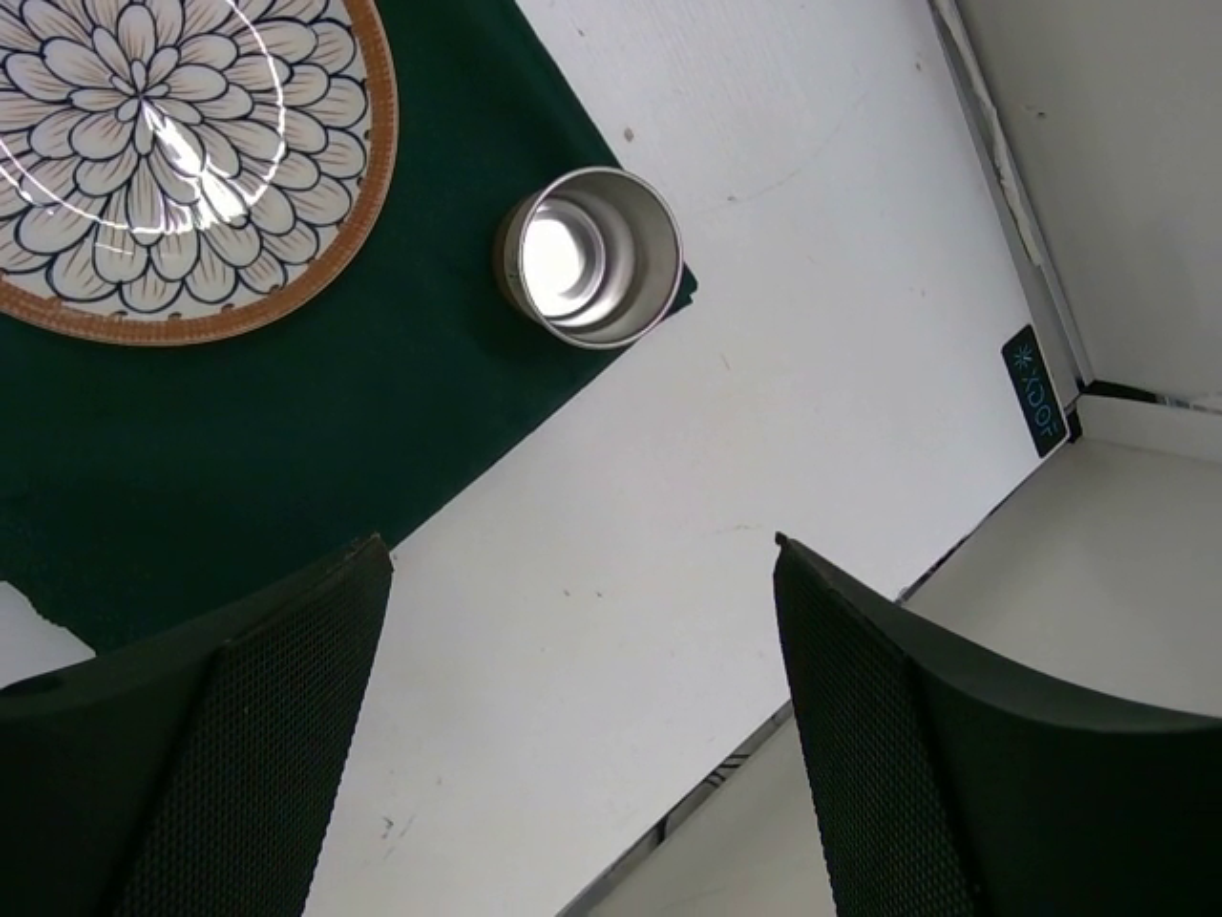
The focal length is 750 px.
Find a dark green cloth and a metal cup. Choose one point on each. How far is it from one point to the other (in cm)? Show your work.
Dark green cloth: at (172, 478), depth ~ 35.7 cm
Metal cup: at (587, 249), depth ~ 41.1 cm
Difference across the image ~ 23.4 cm
Depth difference = 41.1 - 35.7 = 5.4 cm
Distance = sqrt(difference across the image**2 + depth difference**2) = sqrt(23.4**2 + 5.4**2) = 24.0 cm
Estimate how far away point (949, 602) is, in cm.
61.0
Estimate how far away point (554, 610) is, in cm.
46.3
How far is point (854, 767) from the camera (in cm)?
10.0
